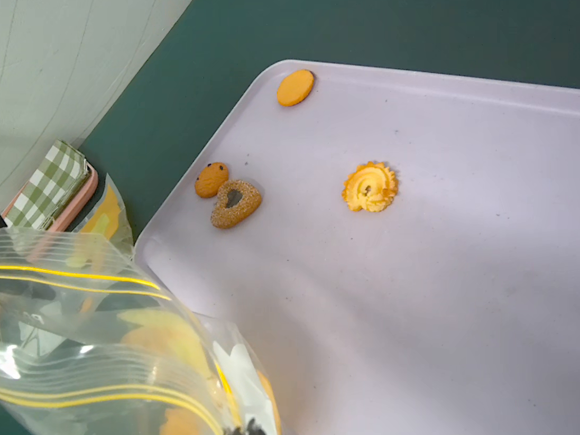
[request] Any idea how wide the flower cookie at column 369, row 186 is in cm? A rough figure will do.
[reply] Just about 4 cm.
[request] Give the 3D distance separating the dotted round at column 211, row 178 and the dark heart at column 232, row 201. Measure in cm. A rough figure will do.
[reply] roughly 5 cm
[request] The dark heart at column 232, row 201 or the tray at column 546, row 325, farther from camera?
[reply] The dark heart is deeper.
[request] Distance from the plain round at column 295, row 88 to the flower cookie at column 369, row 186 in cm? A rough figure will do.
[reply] Looks like 16 cm.
